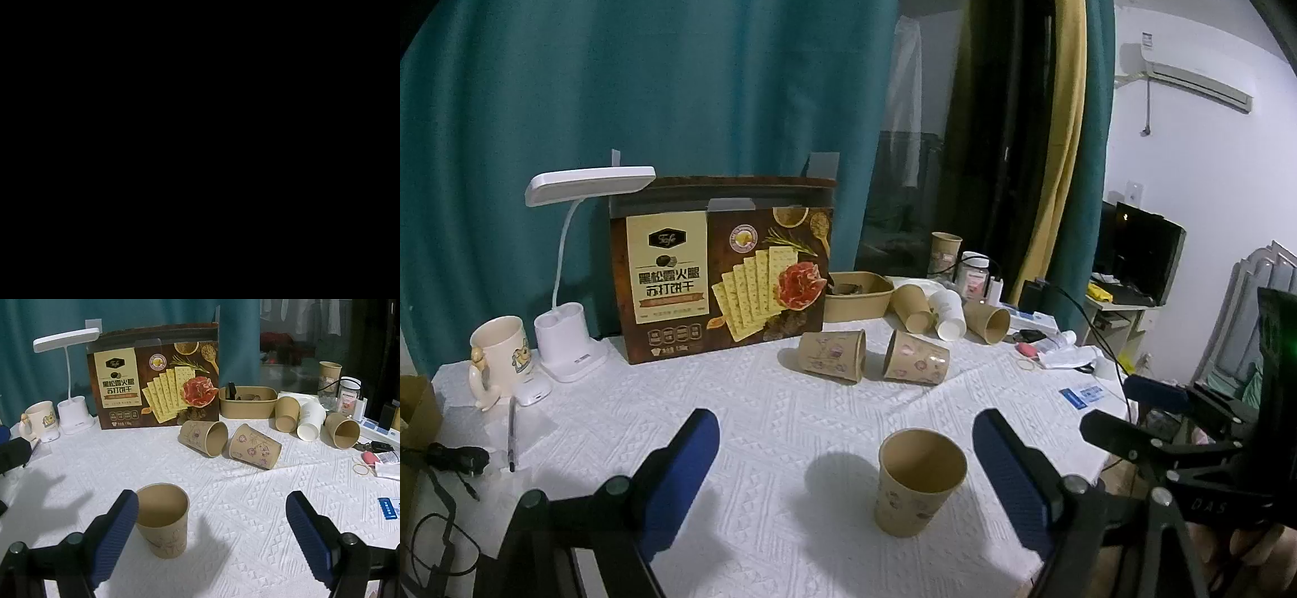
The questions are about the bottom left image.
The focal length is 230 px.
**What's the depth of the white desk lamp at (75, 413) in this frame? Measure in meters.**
0.58m, roughly.

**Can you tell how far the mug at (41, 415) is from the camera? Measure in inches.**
About 20in.

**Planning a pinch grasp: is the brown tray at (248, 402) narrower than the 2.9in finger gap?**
No

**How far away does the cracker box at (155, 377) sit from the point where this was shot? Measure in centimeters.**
52cm.

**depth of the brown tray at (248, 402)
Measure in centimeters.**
I'd say 59cm.

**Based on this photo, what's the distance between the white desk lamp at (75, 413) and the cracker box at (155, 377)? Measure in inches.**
11in or so.

